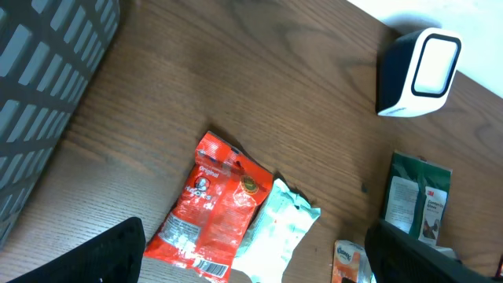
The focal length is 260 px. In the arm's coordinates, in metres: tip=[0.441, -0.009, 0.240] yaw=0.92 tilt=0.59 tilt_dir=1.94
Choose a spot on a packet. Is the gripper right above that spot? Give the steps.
Packet: at (196, 240)
Spot straight below the gripper: (190, 176)
Gap right in the picture ≈ 0.007 m
Gap up in the picture ≈ -0.075 m
Picture right, in the arm's axes = (cos(yaw), sin(yaw)) = (cos(0.92), sin(0.92)) = (0.606, 0.796)
Picture up, in the arm's axes = (-sin(yaw), cos(yaw)) = (-0.796, 0.606)
Move = gap right · picture right + gap up · picture up = 0.007 · (0.606, 0.796) + (-0.075) · (-0.796, 0.606) = (0.064, -0.040) m
New position = tip + move = (0.441, -0.009) + (0.064, -0.040) = (0.505, -0.049) m
Distance to move = √(0.064² + (-0.040)²) = 0.075 m
Lined up (within 0.02 m)? 0.075 ≥ 0.02, so no
